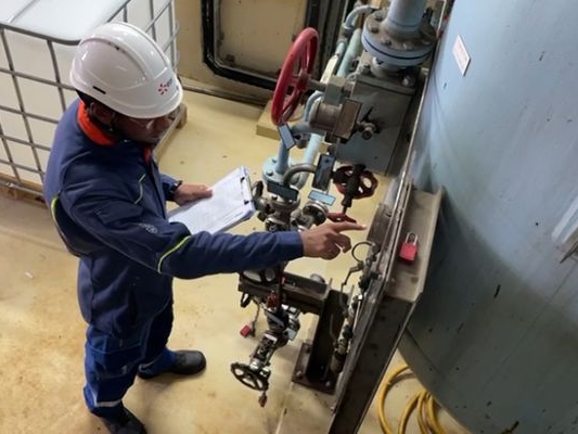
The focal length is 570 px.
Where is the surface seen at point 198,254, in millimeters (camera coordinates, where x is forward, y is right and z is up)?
(1013, -160, -66)

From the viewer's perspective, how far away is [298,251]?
3.41ft

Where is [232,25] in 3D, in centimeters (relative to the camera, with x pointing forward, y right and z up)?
(239, -24, 80)

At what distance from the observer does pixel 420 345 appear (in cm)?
107

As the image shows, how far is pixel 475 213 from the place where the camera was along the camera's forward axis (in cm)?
82

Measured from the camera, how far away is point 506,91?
0.71 meters

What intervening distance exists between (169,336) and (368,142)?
0.84 m

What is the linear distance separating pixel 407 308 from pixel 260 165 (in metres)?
1.50

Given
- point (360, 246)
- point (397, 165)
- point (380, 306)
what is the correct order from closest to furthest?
1. point (380, 306)
2. point (397, 165)
3. point (360, 246)

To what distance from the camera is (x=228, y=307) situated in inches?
69.7

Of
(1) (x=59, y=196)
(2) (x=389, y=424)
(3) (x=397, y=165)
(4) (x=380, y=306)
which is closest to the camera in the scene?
(4) (x=380, y=306)

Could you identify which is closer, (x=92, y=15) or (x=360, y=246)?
(x=92, y=15)

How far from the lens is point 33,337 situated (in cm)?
163

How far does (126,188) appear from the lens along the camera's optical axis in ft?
3.30

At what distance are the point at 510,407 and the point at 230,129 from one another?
1.70 metres

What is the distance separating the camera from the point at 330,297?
4.42 ft

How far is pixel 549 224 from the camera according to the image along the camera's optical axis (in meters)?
0.71

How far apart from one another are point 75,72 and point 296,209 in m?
0.58

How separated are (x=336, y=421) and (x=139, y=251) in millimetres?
532

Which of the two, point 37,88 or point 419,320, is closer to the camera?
point 419,320

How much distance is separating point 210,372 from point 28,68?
1.02 metres

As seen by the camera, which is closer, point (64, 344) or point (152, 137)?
point (152, 137)

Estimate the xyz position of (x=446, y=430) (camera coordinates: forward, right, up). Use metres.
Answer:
(1.55, 0.42, -0.57)
